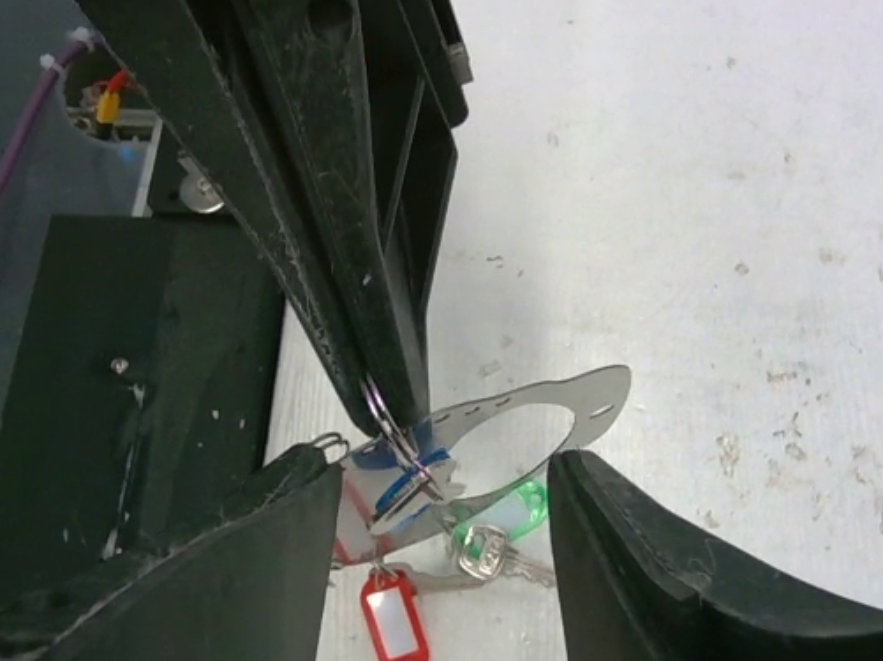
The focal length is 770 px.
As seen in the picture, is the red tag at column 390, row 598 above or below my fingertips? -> below
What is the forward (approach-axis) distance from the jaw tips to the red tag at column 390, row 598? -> 6.5cm
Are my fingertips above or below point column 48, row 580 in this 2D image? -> above
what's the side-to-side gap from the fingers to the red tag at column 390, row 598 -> 2.6cm to the left
